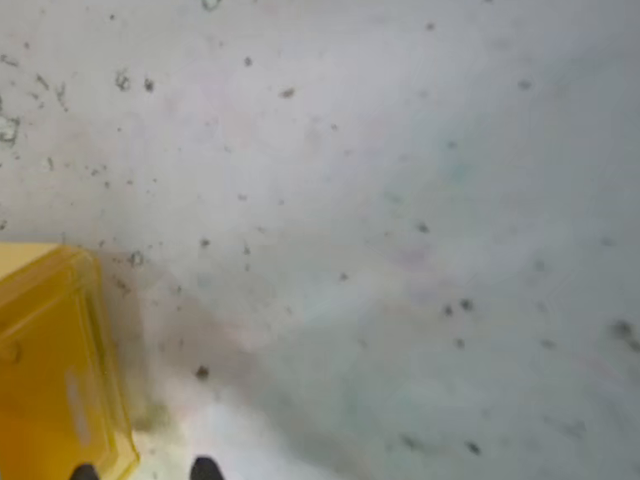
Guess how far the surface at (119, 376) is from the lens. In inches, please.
4.9 in.
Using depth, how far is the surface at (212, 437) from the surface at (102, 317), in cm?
~3.3 cm
